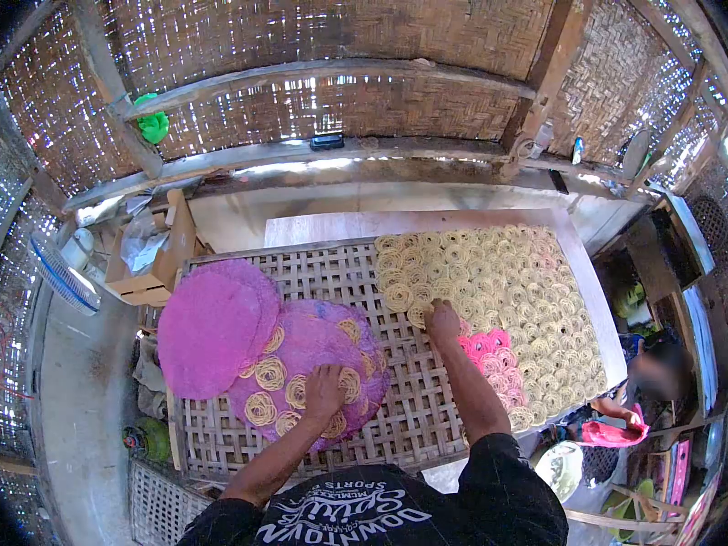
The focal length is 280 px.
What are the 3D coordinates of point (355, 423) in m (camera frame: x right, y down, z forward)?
(-0.021, 0.342, 0.571)

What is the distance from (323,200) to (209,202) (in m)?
0.407

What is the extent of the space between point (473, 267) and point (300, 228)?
533 mm

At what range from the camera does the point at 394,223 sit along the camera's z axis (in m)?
0.868

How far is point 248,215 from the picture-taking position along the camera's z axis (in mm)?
938

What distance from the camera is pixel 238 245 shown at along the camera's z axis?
1085mm

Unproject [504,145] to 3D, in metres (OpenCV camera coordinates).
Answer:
(0.525, -0.475, 0.871)

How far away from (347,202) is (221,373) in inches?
26.84

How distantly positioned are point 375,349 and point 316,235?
38.5cm

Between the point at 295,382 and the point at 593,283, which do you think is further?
the point at 593,283

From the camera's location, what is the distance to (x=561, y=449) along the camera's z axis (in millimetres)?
920

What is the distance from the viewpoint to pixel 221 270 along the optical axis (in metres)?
0.723

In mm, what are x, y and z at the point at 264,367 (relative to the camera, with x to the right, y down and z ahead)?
(-236, 226, 608)

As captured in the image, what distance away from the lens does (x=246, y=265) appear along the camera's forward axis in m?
0.739

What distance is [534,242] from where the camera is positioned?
0.812 m

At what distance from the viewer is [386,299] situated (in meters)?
0.725

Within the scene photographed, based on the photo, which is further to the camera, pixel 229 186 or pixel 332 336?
pixel 229 186

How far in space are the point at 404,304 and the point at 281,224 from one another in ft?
1.469

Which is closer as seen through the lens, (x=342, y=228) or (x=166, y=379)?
(x=166, y=379)

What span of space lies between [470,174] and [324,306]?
28.04 inches

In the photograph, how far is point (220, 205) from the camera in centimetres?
86.6
